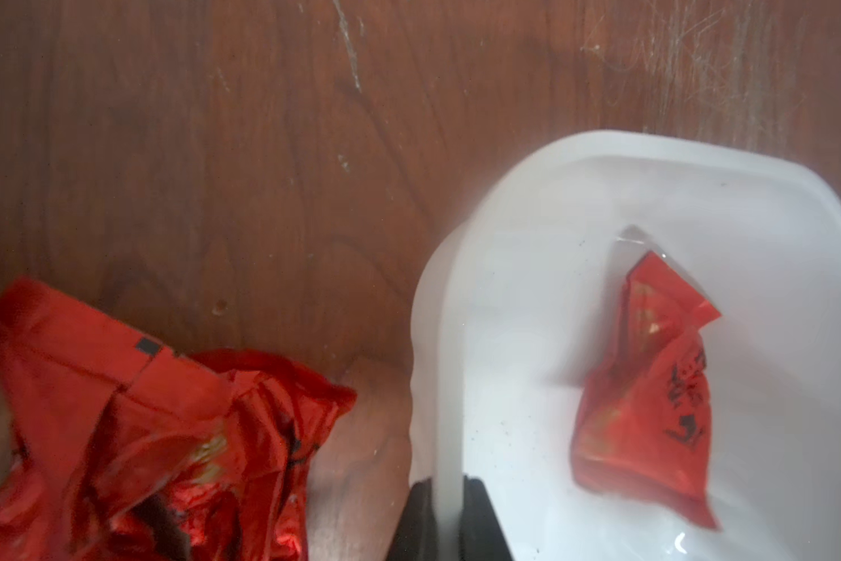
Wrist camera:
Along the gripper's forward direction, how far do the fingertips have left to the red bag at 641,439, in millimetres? 51 mm.
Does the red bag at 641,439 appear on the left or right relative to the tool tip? Right.
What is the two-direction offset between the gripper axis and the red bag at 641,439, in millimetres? Right 80 mm, then down 41 mm.
